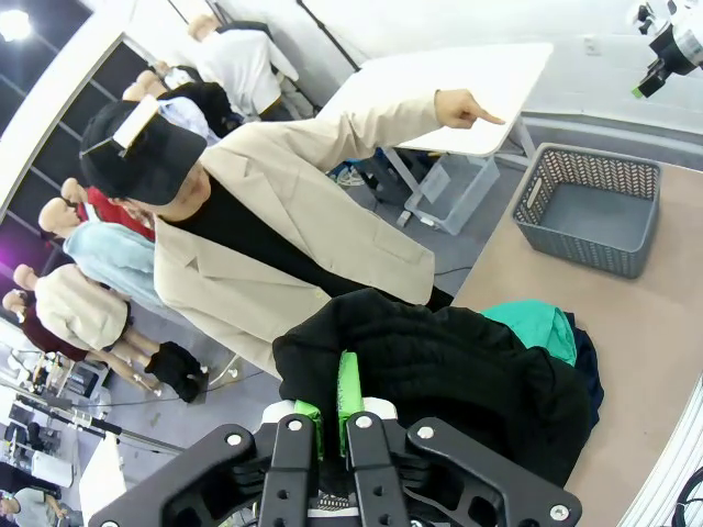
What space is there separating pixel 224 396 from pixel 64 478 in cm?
348.8

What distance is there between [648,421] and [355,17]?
110.39 inches

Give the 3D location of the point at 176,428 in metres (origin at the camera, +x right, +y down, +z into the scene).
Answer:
(-1.481, 1.371, 2.957)

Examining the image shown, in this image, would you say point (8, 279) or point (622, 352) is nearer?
point (622, 352)

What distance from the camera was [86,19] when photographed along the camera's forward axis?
134.26 inches

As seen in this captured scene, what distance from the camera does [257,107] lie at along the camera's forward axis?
3.052 m

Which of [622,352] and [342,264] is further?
[342,264]

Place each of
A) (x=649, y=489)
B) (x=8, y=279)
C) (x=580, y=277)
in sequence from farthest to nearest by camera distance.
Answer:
(x=8, y=279) → (x=580, y=277) → (x=649, y=489)

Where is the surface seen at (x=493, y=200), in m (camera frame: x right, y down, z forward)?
(0.806, -0.375, 2.151)

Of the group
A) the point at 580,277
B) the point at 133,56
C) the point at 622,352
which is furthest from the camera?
the point at 133,56

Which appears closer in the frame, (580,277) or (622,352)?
(622,352)

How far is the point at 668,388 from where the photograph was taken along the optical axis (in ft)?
1.753

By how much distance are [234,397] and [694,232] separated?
9.127ft

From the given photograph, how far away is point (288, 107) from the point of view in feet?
11.106

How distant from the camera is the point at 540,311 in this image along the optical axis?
659 mm

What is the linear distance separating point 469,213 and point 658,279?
1.587 meters

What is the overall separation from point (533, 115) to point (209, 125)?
2123mm

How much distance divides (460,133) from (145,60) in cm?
481.7

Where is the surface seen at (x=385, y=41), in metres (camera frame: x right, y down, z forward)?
(0.233, -1.577, 2.483)

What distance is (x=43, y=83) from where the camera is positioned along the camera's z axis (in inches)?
132.29

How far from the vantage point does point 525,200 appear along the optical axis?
83.0 centimetres

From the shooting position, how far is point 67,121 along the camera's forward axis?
12.346 feet

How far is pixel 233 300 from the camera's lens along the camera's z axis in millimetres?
713
